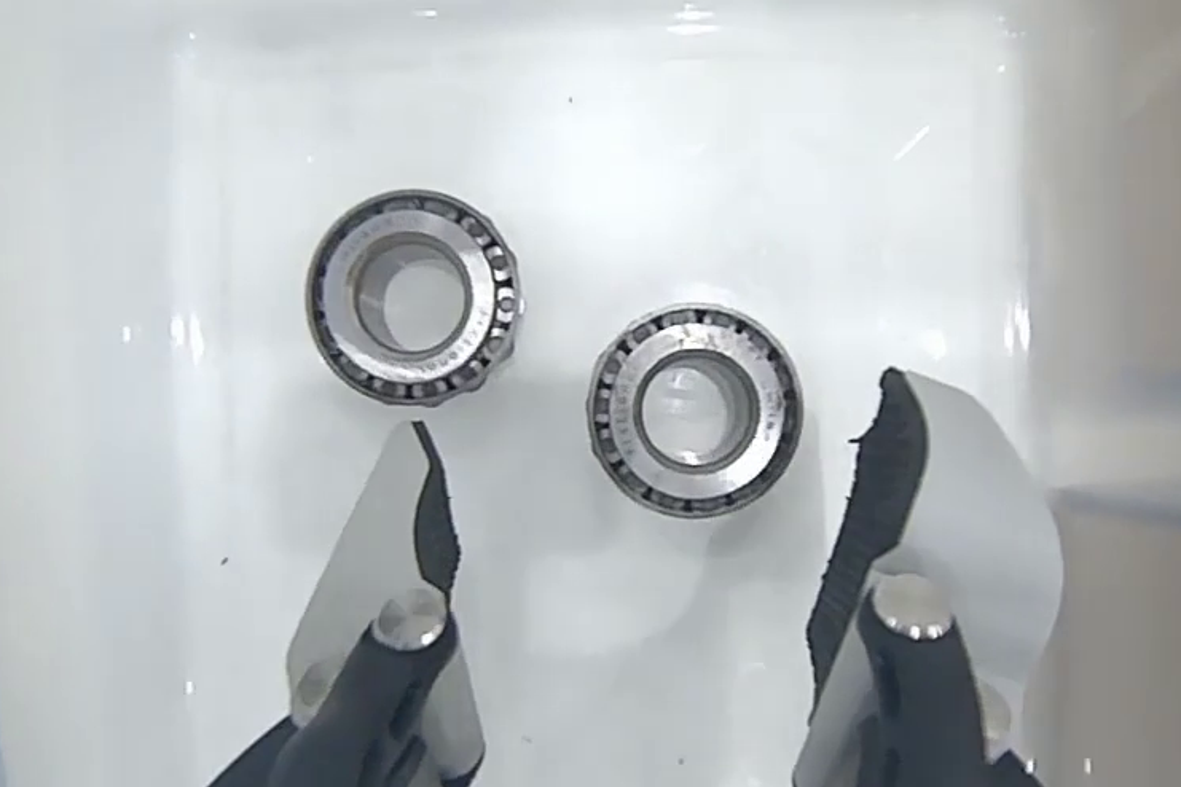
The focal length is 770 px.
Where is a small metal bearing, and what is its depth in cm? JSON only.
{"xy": [424, 356], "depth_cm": 13.4}
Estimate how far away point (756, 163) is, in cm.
14.8
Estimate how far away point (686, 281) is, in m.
0.149
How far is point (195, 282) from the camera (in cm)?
14.8
